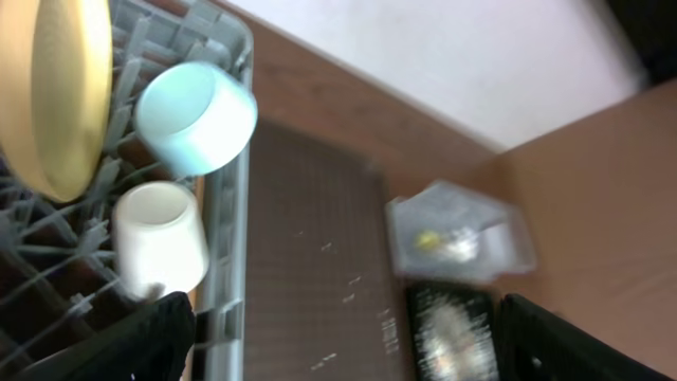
[INFO] the cup at (196,112) side relative to gripper (left/right): left
[INFO] lateral correction for the dish rack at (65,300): left by 9.3 inches
[INFO] end effector to the dish rack axial: 5.8 inches
